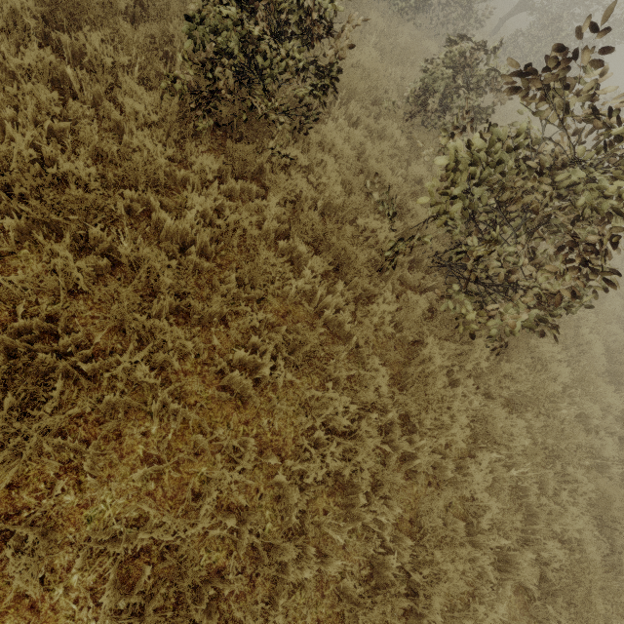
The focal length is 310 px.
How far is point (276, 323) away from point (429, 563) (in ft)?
9.86

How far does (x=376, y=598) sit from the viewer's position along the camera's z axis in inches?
111

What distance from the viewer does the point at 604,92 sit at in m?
3.30

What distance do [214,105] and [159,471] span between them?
521 cm

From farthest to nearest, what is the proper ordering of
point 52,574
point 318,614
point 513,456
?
point 513,456 → point 318,614 → point 52,574

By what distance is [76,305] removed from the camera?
2936mm

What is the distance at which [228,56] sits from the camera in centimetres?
392

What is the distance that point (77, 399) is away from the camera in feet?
8.95

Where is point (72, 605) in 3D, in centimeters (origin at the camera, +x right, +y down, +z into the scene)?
(-170, 209, 222)

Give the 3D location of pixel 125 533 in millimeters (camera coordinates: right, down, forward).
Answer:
(-1366, 1623, 2283)

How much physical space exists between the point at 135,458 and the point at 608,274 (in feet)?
15.9

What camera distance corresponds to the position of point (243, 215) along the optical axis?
3.70 m

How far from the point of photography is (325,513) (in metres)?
3.24

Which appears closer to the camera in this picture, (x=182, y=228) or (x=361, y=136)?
(x=182, y=228)

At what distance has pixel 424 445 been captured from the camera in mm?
3932

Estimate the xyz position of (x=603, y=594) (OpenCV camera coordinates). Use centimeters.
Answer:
(356, 345, 382)

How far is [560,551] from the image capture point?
12.3ft

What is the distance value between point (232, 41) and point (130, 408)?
13.9 ft

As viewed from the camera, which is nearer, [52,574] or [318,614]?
[52,574]

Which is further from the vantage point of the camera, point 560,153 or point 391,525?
point 560,153

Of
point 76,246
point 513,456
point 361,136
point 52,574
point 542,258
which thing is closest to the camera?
point 52,574

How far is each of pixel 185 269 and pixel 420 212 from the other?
171 inches

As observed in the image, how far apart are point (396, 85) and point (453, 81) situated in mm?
2725
